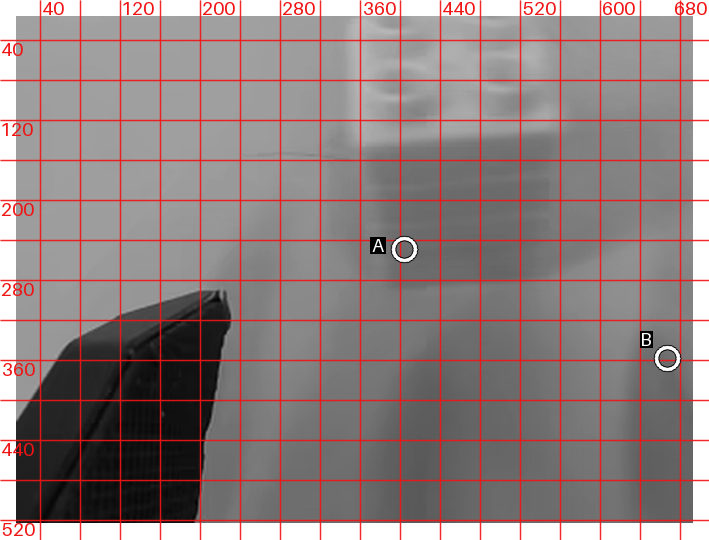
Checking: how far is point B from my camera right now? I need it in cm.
12.4 cm
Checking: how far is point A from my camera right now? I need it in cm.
12.9 cm
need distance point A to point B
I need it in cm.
4.9 cm
